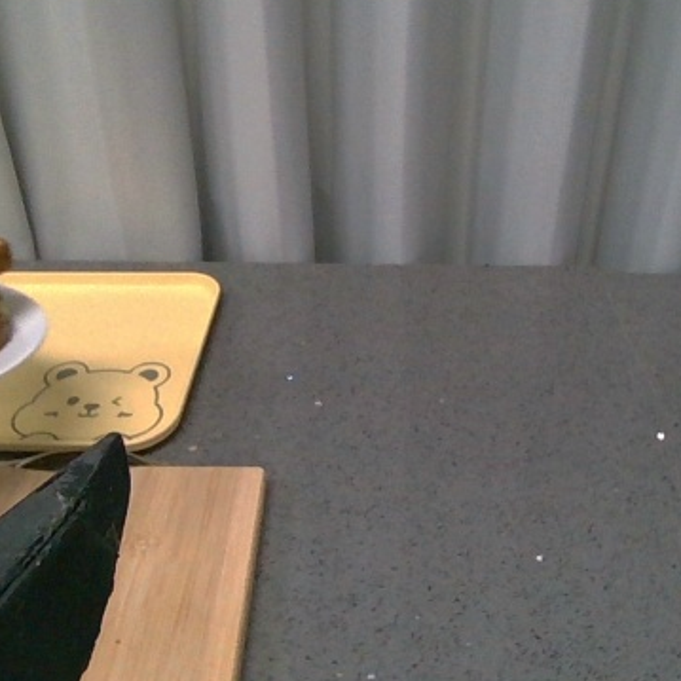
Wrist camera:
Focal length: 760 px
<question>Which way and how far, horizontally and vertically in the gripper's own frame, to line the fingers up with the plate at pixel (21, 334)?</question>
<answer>8.0 inches left / 6.8 inches down</answer>
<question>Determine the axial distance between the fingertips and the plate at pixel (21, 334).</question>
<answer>11.2 inches</answer>
